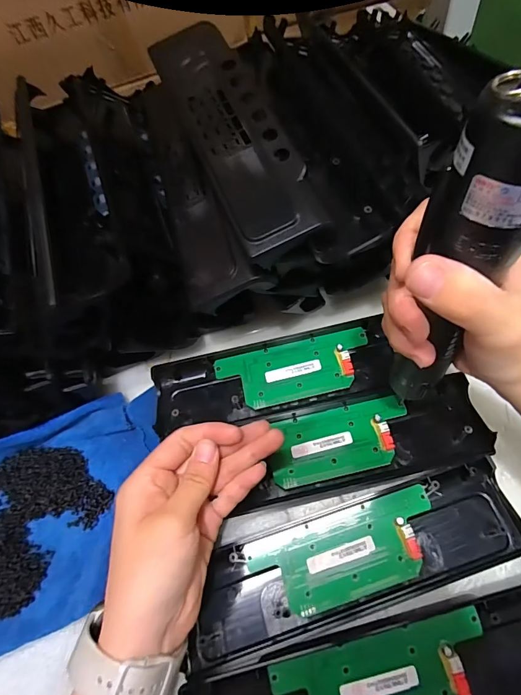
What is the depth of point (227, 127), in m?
0.275
